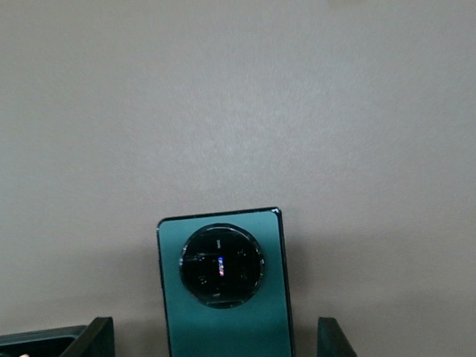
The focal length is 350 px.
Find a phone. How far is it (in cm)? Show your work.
Position in the image: (221, 260)
Endpoints: (166, 317), (289, 305)
Apparent size = √((289 − 166)² + (317 − 305)²) = 124 px
Real size ≈ 6.3 cm
Depth = focal length × real size ÷ apparent size = 350 × 6.3 ÷ 124 = 17.8 cm
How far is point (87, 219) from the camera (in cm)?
20.7
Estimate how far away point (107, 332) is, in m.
0.144
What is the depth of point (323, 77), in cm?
20.1
